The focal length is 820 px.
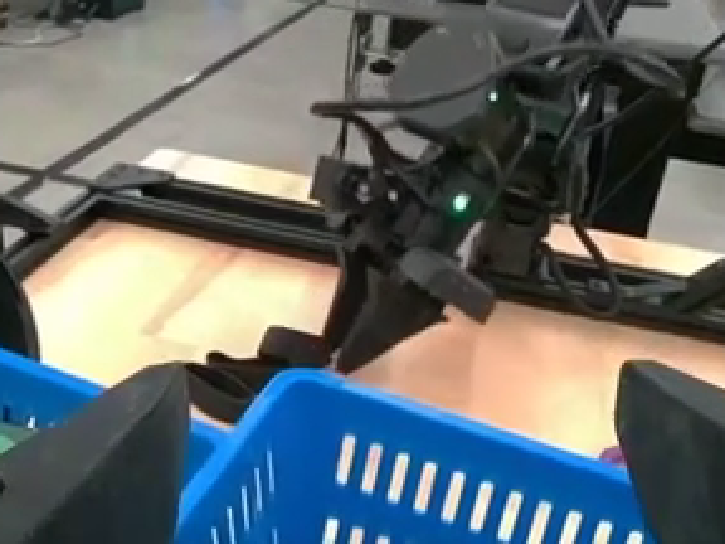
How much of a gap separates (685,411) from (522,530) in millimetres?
117

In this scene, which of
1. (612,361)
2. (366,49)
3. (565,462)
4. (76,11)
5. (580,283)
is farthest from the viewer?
(76,11)

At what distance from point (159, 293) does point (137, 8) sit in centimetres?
464.3

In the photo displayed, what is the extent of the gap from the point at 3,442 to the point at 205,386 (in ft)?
1.10

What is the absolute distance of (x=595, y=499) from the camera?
0.630ft

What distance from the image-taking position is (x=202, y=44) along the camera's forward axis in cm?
433.8

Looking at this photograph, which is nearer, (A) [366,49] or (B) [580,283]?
(B) [580,283]

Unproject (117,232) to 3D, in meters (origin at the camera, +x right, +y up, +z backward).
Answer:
(-0.211, 0.034, -0.692)

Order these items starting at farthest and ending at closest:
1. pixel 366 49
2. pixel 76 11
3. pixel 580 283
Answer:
pixel 76 11 → pixel 366 49 → pixel 580 283

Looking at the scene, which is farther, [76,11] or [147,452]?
[76,11]

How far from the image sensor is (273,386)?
20.4cm

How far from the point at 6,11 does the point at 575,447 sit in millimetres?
4556

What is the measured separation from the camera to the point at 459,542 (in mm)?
205

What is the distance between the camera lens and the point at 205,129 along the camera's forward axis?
3277mm

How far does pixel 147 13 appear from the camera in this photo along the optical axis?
474.7 centimetres

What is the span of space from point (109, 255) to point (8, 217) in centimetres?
8.4

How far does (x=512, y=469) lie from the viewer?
0.20 metres

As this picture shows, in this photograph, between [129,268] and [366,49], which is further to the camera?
[366,49]

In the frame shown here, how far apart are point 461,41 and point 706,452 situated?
0.41 metres

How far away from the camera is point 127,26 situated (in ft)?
14.70

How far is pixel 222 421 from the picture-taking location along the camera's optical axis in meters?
0.51

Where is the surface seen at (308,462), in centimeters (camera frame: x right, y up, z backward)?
(-1.4, -4.9, -21.0)

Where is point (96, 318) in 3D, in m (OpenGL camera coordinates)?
(-0.191, -0.033, -0.579)
